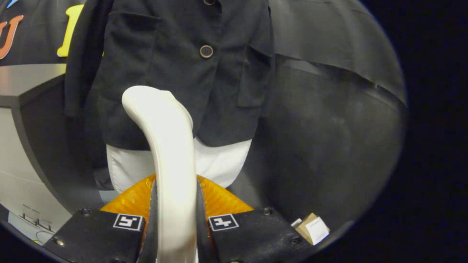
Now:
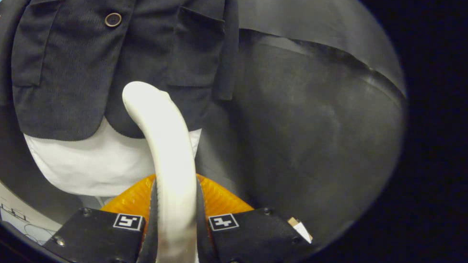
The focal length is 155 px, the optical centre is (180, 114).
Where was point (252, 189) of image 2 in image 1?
[273, 189]
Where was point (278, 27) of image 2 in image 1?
[299, 51]
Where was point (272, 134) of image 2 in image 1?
[294, 142]
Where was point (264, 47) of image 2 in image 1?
[288, 69]
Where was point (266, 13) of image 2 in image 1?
[288, 39]
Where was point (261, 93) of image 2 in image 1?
[285, 108]
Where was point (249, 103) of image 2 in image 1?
[275, 117]
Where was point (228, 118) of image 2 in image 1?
[256, 130]
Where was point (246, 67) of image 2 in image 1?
[272, 86]
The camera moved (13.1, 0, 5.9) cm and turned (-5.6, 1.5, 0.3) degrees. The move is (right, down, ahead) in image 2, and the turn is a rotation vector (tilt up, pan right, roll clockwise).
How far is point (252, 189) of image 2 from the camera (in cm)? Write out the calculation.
In image 1: (273, 189)
Lens distortion: too large to triangulate
Depth ≈ 44.5 cm
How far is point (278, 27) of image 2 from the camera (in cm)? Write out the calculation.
In image 1: (299, 51)
Lens distortion: too large to triangulate
Depth ≈ 32.5 cm
